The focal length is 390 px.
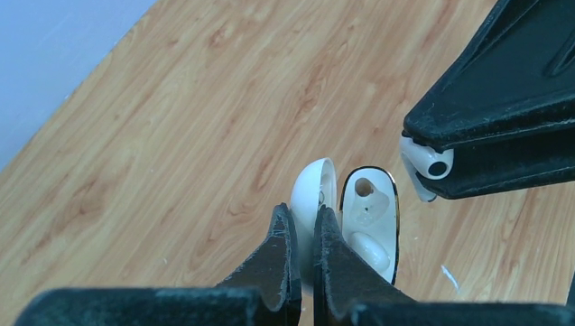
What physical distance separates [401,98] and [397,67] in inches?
2.14

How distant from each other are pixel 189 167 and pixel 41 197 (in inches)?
8.02

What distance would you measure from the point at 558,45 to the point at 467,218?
1.220 feet

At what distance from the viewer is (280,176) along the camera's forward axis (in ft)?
1.63

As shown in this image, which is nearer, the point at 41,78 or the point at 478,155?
the point at 478,155

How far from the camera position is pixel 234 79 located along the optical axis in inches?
22.77

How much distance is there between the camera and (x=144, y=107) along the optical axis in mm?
582

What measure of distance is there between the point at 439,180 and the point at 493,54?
0.125 ft

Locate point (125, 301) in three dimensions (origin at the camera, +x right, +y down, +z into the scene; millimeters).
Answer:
(-14, 12, 35)

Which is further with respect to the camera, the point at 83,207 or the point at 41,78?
the point at 41,78

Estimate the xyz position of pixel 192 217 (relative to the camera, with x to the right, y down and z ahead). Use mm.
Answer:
(-116, 67, 490)

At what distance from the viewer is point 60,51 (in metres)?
0.58

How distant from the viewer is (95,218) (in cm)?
51.2

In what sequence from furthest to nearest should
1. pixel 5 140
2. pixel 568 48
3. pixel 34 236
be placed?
pixel 5 140
pixel 34 236
pixel 568 48

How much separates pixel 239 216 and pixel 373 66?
0.28 meters

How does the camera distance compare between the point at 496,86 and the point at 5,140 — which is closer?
the point at 496,86

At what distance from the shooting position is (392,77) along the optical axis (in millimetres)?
536

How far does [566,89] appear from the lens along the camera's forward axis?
0.09 meters

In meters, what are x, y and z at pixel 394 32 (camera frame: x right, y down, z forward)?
(0.158, -0.192, 0.570)

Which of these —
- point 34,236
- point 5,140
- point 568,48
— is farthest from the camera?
point 5,140

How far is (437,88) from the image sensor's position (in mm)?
105

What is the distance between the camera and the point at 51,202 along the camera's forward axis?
1.751 ft

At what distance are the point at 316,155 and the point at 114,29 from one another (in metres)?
0.40
